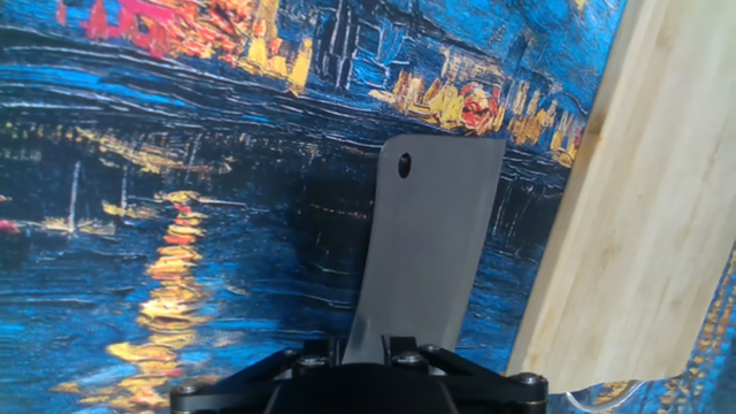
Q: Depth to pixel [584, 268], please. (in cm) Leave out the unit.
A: 34.2
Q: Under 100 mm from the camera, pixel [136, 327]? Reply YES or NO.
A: NO
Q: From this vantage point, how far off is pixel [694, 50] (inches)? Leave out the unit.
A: 13.3
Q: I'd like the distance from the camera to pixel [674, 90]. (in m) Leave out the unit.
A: 0.340
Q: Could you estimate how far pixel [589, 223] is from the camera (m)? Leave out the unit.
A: 0.331
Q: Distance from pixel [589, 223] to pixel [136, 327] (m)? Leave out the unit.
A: 0.265
